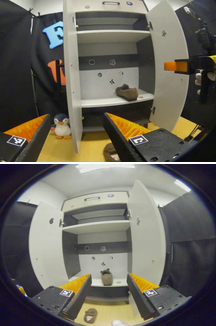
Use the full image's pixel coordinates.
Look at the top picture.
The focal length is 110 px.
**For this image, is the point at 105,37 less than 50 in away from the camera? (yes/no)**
yes

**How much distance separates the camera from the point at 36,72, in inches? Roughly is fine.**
35 in

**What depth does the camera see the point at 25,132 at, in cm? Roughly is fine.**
8 cm

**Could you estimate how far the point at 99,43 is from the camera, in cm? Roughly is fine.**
77 cm

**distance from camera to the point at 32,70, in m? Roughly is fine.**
0.88 m

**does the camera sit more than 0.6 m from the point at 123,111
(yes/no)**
yes

